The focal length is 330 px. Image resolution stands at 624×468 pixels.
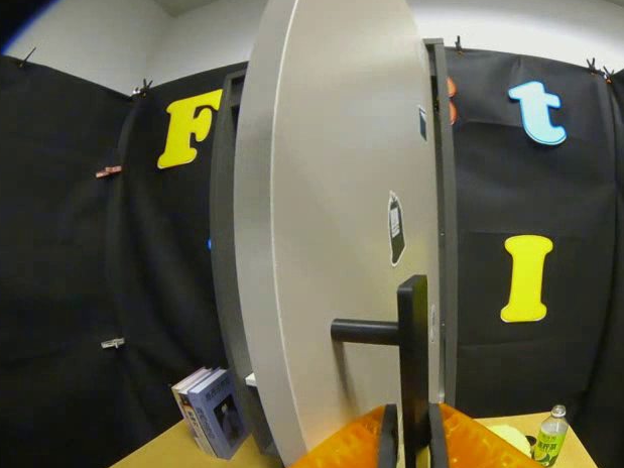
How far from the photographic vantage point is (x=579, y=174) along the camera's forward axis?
2.360ft

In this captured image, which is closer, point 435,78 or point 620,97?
point 435,78

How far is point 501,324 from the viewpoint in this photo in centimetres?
81.9

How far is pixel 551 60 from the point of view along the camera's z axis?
727mm

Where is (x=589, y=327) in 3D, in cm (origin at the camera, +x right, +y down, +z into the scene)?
(83.4, 32.3, 71.1)

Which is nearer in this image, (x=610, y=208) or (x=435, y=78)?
(x=435, y=78)

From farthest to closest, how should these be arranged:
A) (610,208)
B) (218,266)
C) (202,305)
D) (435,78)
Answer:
(202,305) → (610,208) → (218,266) → (435,78)

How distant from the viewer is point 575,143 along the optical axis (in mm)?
717

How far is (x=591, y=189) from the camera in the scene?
711mm

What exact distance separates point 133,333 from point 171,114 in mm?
931

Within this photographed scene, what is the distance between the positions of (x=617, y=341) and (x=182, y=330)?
4.707 feet

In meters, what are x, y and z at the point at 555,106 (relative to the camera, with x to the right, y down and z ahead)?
(0.682, -0.477, 0.726)

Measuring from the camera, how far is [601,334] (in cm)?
69.3

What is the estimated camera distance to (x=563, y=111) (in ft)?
2.375

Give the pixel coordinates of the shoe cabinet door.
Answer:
(339,223)

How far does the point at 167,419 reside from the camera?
110.7 centimetres

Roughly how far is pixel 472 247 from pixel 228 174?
0.677 metres

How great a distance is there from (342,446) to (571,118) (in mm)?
1092

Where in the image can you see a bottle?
[550,436]
